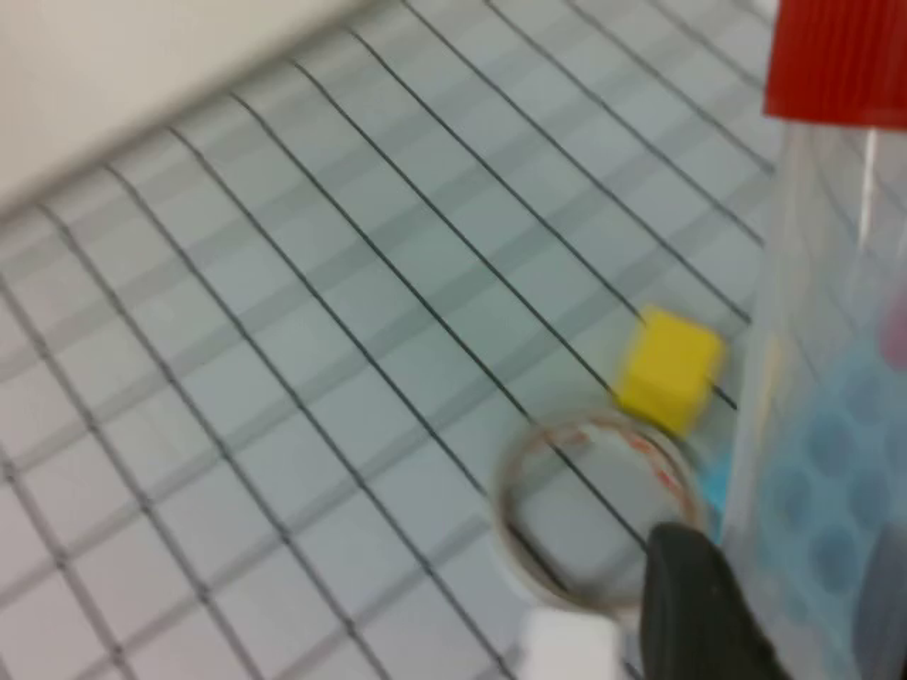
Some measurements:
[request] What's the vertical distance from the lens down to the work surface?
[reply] 363 mm
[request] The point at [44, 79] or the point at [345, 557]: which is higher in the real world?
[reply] the point at [44, 79]
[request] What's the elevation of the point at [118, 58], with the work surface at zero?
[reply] 16 mm
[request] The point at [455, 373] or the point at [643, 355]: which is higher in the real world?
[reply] the point at [643, 355]
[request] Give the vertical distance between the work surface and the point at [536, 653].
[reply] 17 mm
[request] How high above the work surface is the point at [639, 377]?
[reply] 28 mm
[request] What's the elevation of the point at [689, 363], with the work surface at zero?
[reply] 30 mm
